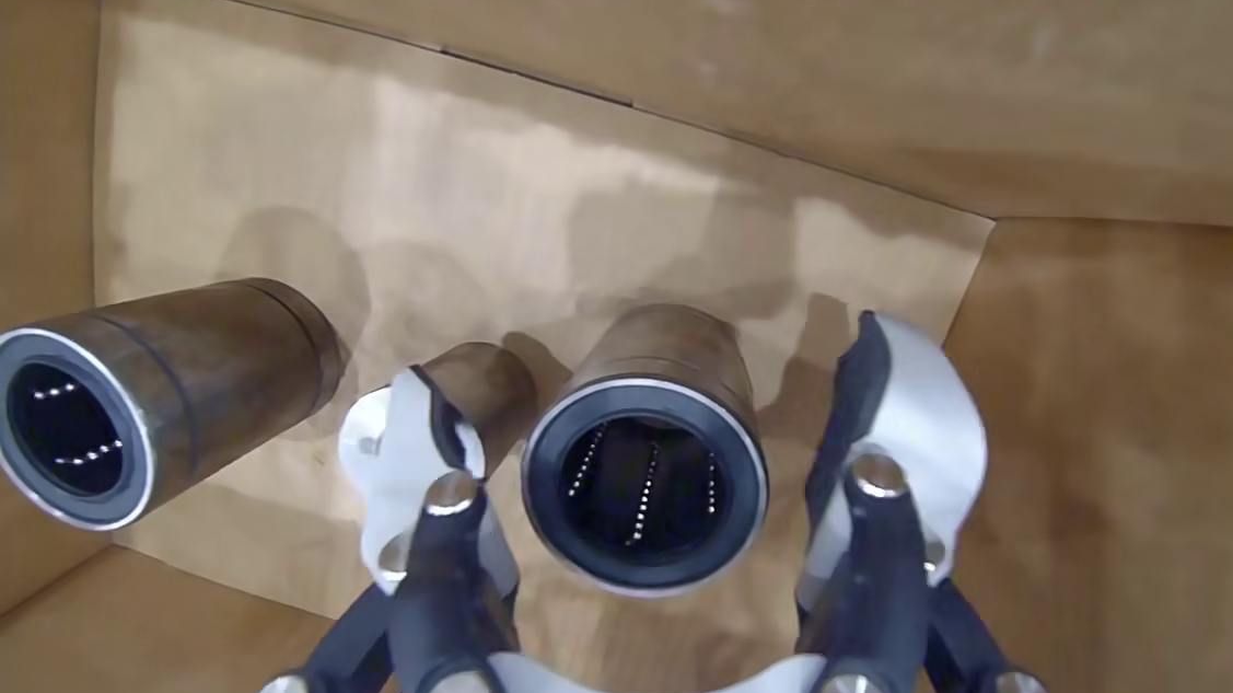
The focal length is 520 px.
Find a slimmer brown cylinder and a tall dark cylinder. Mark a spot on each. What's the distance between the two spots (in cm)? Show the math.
Slimmer brown cylinder: at (128, 404), depth ~ 10.6 cm
Tall dark cylinder: at (649, 392), depth ~ 10.0 cm
Offset in the image plane ~ 11.3 cm
Depth offset = 10.6 - 10.0 = 0.6 cm
Distance = sqrt(offset in the image plane**2 + depth offset**2) = sqrt(11.3**2 + 0.6**2) = 11.3 cm
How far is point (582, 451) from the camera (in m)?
0.115
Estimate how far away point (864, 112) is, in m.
0.085
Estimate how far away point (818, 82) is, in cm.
7.6
